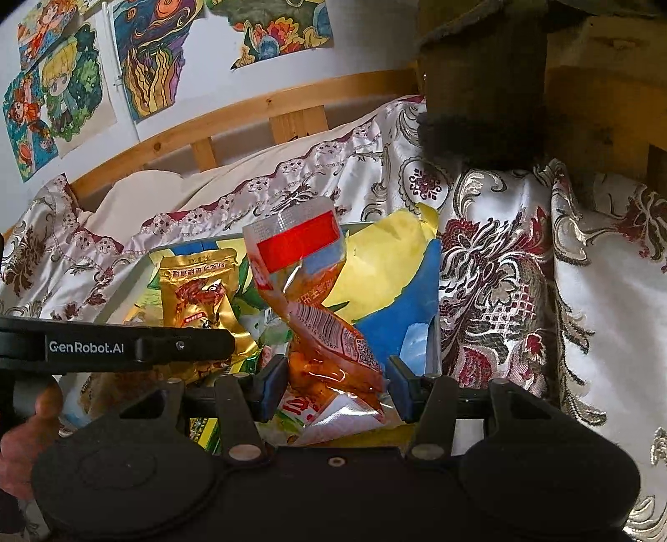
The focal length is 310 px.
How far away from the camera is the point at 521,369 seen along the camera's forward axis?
148 mm

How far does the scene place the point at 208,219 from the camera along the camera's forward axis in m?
0.52

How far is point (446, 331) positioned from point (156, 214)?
23.77 inches

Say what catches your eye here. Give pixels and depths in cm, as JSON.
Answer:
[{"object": "gold packet", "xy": [200, 296], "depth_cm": 20.4}, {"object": "orange snack pouch", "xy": [321, 329], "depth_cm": 12.7}]

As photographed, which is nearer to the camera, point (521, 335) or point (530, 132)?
point (521, 335)

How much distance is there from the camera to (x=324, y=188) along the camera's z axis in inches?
16.96

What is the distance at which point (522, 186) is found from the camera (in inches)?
9.66

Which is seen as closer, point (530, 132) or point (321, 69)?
point (530, 132)

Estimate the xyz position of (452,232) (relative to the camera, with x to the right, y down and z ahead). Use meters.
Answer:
(0.103, -0.050, 0.264)

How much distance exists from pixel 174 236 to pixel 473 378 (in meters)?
0.52

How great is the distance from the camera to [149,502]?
0.118ft

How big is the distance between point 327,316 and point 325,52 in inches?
26.94

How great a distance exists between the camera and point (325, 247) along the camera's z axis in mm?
125

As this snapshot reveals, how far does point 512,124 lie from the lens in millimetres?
240

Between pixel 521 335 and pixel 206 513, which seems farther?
pixel 521 335

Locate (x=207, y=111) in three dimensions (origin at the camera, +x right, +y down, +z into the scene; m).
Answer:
(-0.312, -0.420, 0.612)

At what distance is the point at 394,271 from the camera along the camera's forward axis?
26.1 centimetres

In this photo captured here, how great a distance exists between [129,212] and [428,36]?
0.65 meters
